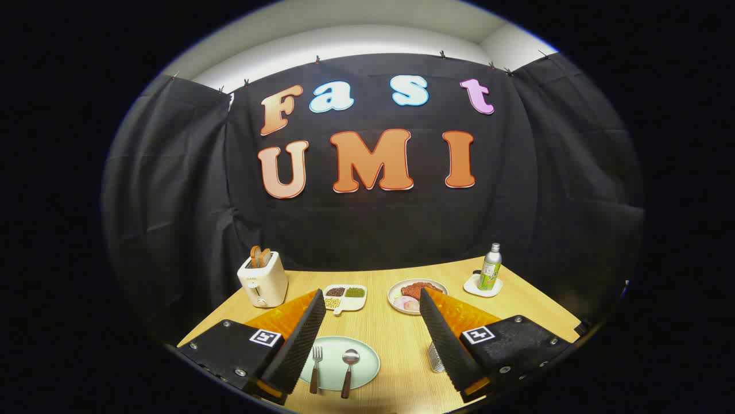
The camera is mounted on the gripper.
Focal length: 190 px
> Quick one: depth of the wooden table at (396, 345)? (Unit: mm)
Estimated at 345 mm.
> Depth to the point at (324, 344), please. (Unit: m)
Roughly 0.332 m.
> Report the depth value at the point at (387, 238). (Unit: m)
Somewhere near 0.840 m.
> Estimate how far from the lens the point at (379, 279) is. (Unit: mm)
Roughly 713 mm from the viewpoint.
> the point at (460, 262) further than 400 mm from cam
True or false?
true
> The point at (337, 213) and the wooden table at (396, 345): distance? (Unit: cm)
Around 64.6 cm, point to point.
